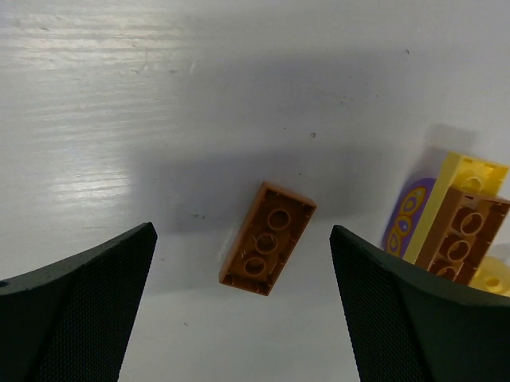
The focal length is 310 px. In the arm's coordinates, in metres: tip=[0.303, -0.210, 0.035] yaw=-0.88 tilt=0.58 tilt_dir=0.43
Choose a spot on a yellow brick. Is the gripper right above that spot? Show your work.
Yellow brick: pixel (470, 177)
Spot straight below the gripper: (235, 208)
Error right in the picture ≈ 0.116 m
Error up in the picture ≈ 0.022 m
Picture right, in the arm's axes = (cos(yaw), sin(yaw)) = (cos(-0.88), sin(-0.88)) = (0.637, -0.771)
Picture up, in the arm's axes = (-sin(yaw), cos(yaw)) = (0.771, 0.637)
Move = error right × picture right + error up × picture up = 0.116 × (0.637, -0.771) + 0.022 × (0.771, 0.637) = (0.091, -0.075) m
New position = tip + move = (0.303, -0.210) + (0.091, -0.075) = (0.394, -0.285) m
Distance to move = √(0.091² + (-0.075)²) = 0.118 m
Lined up (within 0.02 m)? 0.118 ≥ 0.02, so no
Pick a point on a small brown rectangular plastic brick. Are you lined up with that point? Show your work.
Small brown rectangular plastic brick: pixel (268, 239)
Spot straight below the gripper: (235, 208)
Error right in the picture ≈ 0.017 m
Error up in the picture ≈ -0.017 m
Picture right, in the arm's axes = (cos(yaw), sin(yaw)) = (cos(-0.88), sin(-0.88)) = (0.637, -0.771)
Picture up, in the arm's axes = (-sin(yaw), cos(yaw)) = (0.771, 0.637)
Move = error right × picture right + error up × picture up = 0.017 × (0.637, -0.771) + (-0.017) × (0.771, 0.637) = (-0.002, -0.024) m
New position = tip + move = (0.303, -0.210) + (-0.002, -0.024) = (0.301, -0.234) m
Distance to move = √((-0.002)² + (-0.024)²) = 0.024 m
Lined up (within 0.02 m)? 0.024 ≥ 0.02, so no
